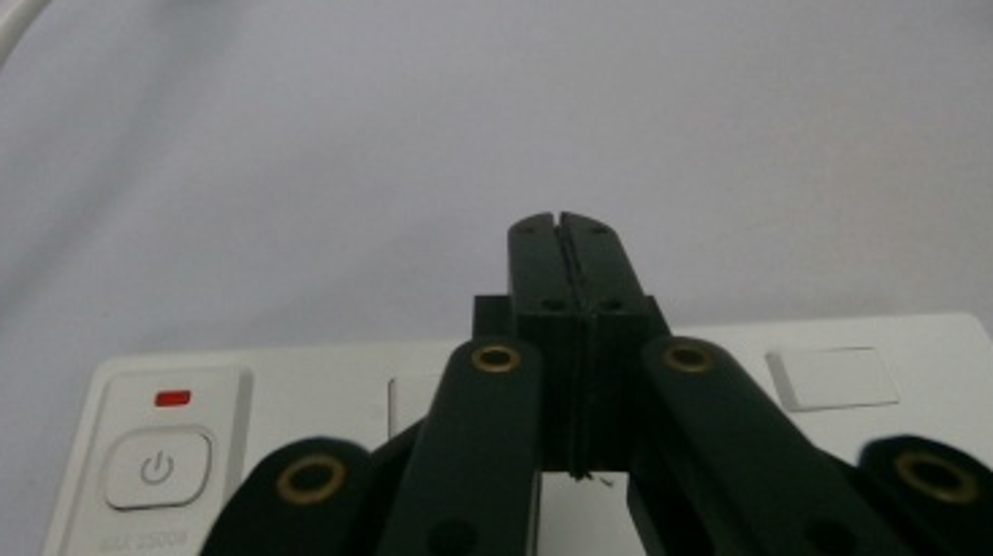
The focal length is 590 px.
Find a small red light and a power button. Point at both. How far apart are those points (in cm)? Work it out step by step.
Small red light: at (172, 400), depth: about 11.8 cm
Power button: at (158, 459), depth: about 11.2 cm
Offset across the image: about 1.0 cm
Depth offset = 11.8 - 11.2 = 0.6 cm
Distance = sqrt(offset across the image^2 + depth offset^2) = sqrt(1.0^2 + 0.6^2) = 1.2 cm
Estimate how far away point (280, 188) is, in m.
0.18
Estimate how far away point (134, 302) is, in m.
0.16
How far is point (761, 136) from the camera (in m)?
0.21
